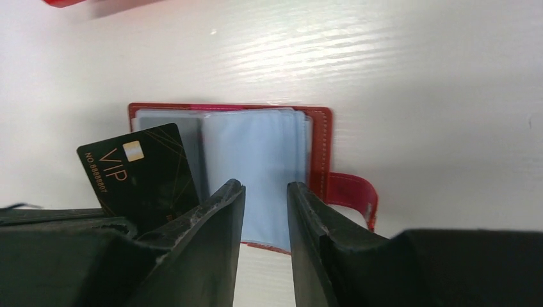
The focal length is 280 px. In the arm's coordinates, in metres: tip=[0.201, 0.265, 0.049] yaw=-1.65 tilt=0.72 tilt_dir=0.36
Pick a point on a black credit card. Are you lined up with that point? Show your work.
Black credit card: at (134, 163)
Going straight down, the gripper lands at: (282, 169)
Gap right in the image: about -0.079 m
Gap up in the image: about 0.008 m
Image right, in the arm's axes = (cos(yaw), sin(yaw)) = (cos(-1.65), sin(-1.65)) = (-0.079, -0.997)
Image up, in the arm's axes = (-sin(yaw), cos(yaw)) = (0.997, -0.079)
Move = gap right * image right + gap up * image up = -0.079 * (-0.079, -0.997) + 0.008 * (0.997, -0.079) = (0.014, 0.078) m
Target = tip + move = (0.201, 0.265) + (0.014, 0.078) = (0.215, 0.343) m
Distance to move = sqrt(0.014^2 + 0.078^2) = 0.079 m
Lined up (within 0.02 m)? 0.079 >= 0.02, so no
